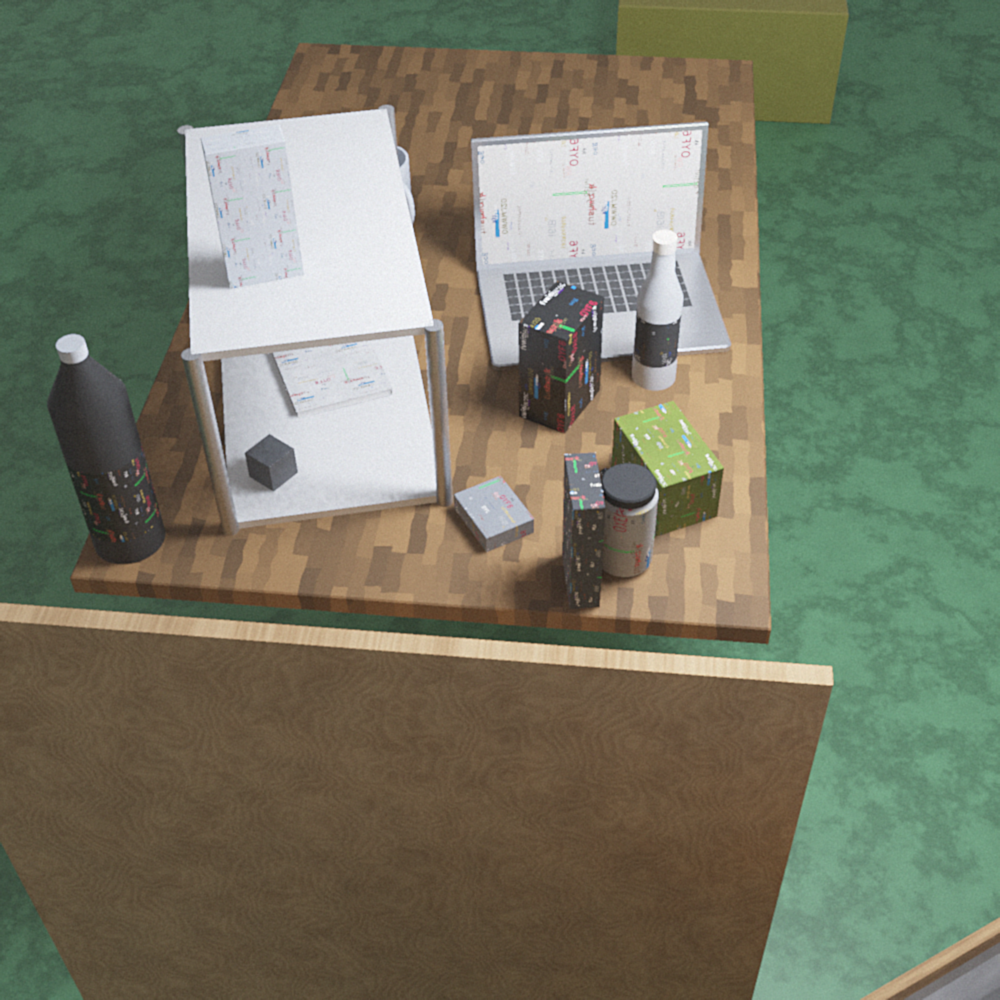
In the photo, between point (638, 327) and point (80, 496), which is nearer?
point (80, 496)

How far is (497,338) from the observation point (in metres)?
1.972

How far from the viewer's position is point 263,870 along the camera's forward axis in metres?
1.549

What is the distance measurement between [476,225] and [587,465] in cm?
61.1

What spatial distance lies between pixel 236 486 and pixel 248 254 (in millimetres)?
325

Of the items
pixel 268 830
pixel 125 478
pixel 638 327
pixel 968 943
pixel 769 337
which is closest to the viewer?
pixel 968 943

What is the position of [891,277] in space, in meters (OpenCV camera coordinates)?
(0.877, -0.498, 3.123)

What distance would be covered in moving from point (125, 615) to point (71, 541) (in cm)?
141.0

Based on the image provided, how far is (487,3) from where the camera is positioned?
406.5 cm

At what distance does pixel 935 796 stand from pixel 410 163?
4.346 feet

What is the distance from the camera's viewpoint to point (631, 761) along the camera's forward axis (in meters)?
1.318

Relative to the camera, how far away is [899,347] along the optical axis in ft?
9.689

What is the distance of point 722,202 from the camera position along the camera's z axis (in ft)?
7.277

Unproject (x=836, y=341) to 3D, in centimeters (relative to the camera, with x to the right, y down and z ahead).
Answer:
(71.7, -33.8, 297.0)

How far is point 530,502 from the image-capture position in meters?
1.763

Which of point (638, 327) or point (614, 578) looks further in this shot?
point (638, 327)

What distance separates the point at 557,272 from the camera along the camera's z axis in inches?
81.70
